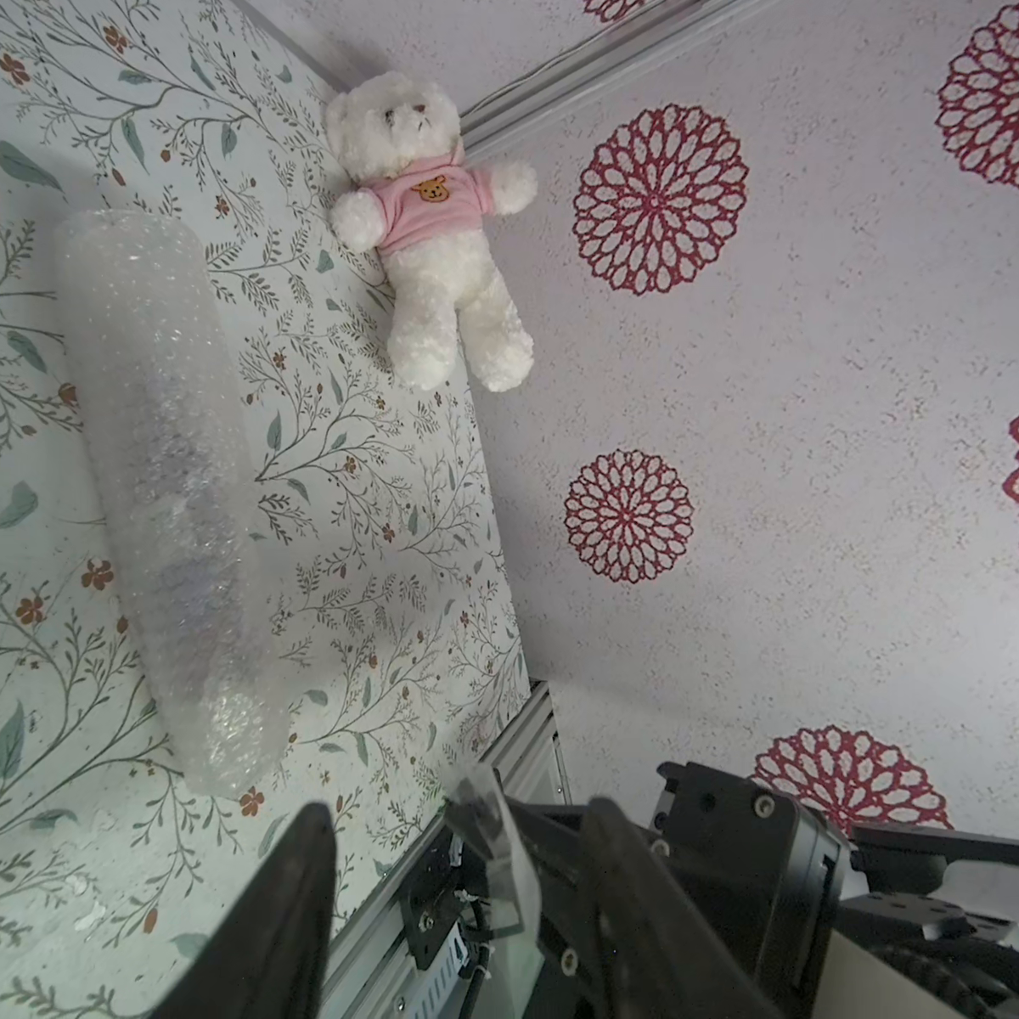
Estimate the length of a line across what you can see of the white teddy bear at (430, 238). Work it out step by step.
Real size ≈ 28.6 cm
Edge pixels: (430, 84), (430, 389)
Apparent size = 389 - 84 = 305 px
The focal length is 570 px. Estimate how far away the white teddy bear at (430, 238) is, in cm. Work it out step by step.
Depth = focal length × real size / apparent size = 570 × 28.6 / 305 = 53.4 cm
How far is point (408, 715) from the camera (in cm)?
51.9
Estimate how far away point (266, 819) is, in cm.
36.9
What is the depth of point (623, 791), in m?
0.84
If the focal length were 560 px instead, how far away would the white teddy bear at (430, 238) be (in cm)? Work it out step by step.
Depth = focal length × real size / apparent size = 560 × 28.6 / 305 = 52.5 cm
